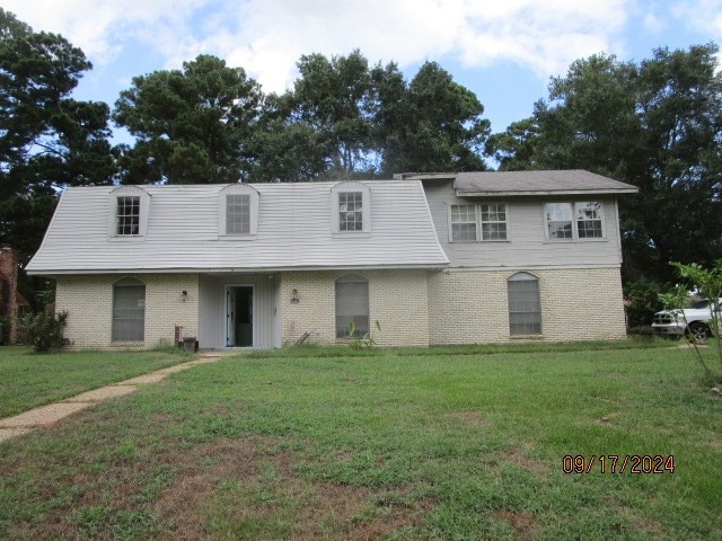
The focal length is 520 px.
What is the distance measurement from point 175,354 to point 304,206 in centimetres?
597

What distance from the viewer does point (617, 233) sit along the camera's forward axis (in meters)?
17.2

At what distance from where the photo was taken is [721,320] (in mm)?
8125

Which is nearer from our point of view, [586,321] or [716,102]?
[586,321]

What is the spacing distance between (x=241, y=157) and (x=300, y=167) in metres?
4.06

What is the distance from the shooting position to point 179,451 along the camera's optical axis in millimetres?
4500

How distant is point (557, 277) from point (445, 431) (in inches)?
523

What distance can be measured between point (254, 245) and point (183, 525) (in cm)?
1303

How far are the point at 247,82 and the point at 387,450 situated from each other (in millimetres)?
31771

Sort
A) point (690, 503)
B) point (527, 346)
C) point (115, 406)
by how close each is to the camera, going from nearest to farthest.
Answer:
point (690, 503)
point (115, 406)
point (527, 346)

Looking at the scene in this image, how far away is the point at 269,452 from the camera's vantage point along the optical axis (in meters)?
4.45

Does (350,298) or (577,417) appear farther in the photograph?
(350,298)

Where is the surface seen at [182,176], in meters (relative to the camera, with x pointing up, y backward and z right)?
(4.92, -27.06, -9.34)

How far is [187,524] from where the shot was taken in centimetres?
325

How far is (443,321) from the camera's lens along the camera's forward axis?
54.4 feet

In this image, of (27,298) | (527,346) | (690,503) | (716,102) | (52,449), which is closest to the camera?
(690,503)

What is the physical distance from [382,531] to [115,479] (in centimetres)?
212

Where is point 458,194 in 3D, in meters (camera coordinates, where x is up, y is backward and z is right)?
(2.50, -16.98, 3.20)

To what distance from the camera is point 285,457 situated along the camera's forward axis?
434 centimetres

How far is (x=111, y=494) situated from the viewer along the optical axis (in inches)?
143

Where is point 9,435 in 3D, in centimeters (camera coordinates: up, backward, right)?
(-164, -513, -348)

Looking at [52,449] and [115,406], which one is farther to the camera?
[115,406]

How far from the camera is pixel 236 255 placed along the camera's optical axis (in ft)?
51.2
